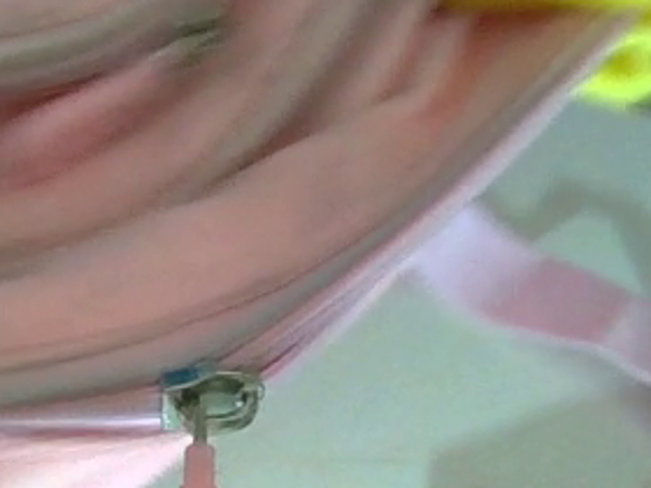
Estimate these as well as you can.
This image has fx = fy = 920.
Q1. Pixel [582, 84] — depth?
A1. 0.172 metres

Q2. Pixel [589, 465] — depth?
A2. 0.228 metres

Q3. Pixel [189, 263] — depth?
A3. 0.157 metres

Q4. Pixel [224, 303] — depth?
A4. 0.157 metres

